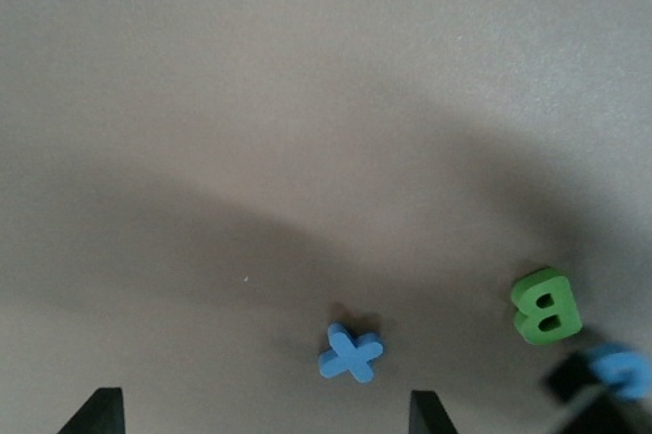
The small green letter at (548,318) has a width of 24 millimetres.
